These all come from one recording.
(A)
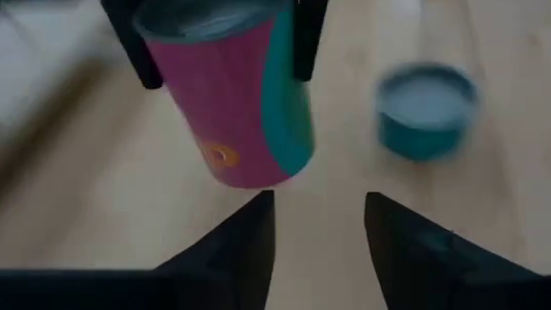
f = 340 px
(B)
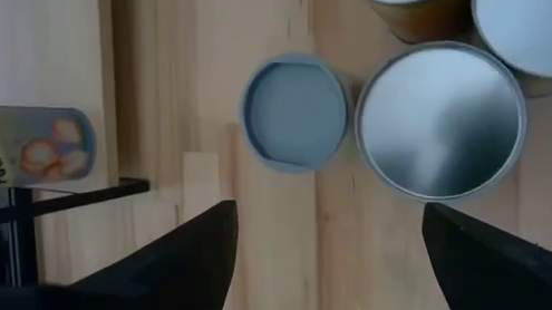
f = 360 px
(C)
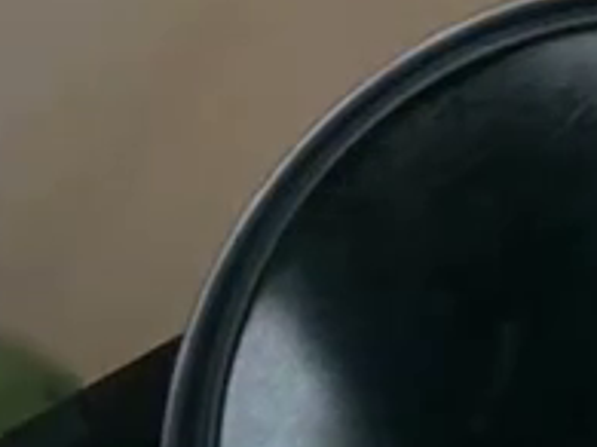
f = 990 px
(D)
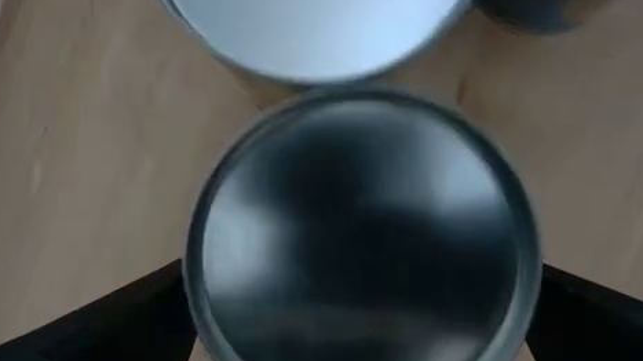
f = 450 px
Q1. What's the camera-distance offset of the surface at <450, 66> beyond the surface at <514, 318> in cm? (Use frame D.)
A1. 11.6 cm

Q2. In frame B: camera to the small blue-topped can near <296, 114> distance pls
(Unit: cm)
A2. 20.4 cm

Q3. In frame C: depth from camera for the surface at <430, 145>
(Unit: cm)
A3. 8.8 cm

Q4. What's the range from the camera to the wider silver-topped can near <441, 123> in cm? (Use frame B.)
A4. 15.2 cm

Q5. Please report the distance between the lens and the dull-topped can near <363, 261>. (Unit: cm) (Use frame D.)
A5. 7.6 cm

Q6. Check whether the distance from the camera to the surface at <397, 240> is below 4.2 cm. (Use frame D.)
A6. No

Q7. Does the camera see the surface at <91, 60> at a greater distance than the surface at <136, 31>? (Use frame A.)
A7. Yes

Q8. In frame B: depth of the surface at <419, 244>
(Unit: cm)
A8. 25.1 cm

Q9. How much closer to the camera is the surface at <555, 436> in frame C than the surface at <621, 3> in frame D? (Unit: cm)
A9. 11.0 cm

